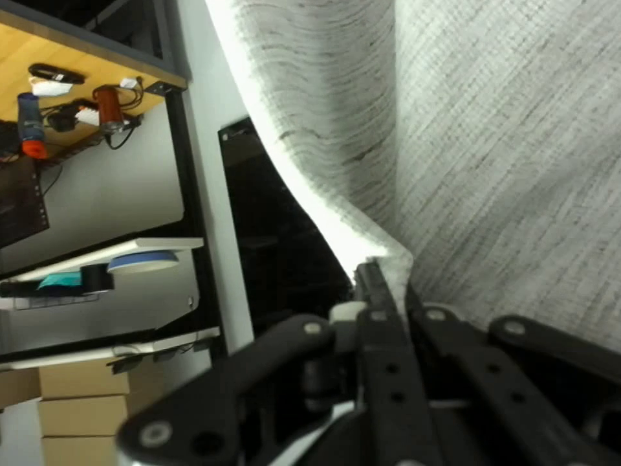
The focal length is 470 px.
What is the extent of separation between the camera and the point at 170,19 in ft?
6.718

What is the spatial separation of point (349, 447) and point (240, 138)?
1832mm

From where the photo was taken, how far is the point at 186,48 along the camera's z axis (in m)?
2.019

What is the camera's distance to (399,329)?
0.401 feet

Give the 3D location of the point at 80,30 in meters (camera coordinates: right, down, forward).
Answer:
(-0.801, -0.705, 1.621)

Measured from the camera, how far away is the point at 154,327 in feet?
6.493

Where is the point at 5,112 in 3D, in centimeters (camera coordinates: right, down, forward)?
(-122.7, -48.3, 185.9)

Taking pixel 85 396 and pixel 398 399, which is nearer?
pixel 398 399

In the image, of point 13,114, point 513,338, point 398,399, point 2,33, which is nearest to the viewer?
point 398,399

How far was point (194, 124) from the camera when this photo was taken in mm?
2004

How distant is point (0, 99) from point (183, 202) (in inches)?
30.78

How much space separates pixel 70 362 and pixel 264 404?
74.27 inches

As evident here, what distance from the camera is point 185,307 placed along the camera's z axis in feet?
6.186

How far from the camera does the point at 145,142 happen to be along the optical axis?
2.101 m

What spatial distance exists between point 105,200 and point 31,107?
1.834ft

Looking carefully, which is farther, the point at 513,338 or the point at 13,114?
the point at 13,114

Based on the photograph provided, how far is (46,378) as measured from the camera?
178.5cm

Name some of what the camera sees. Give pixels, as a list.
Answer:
- curtain (526, 169)
